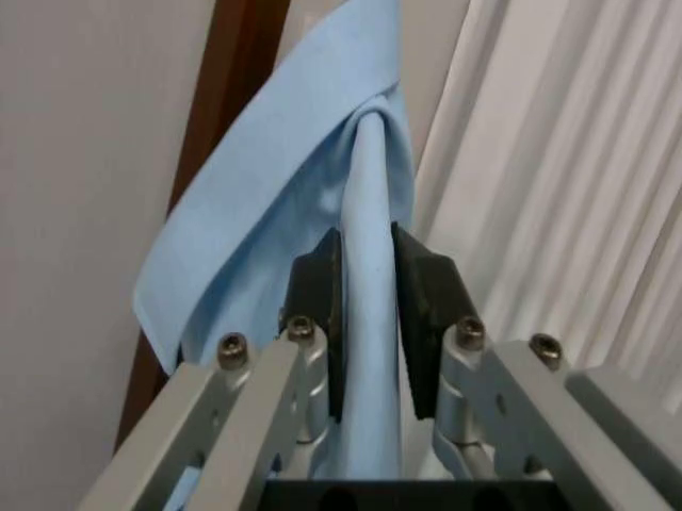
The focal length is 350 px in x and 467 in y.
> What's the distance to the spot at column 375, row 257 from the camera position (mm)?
Looks like 122 mm.
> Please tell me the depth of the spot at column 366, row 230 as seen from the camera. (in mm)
I'd estimate 124 mm.
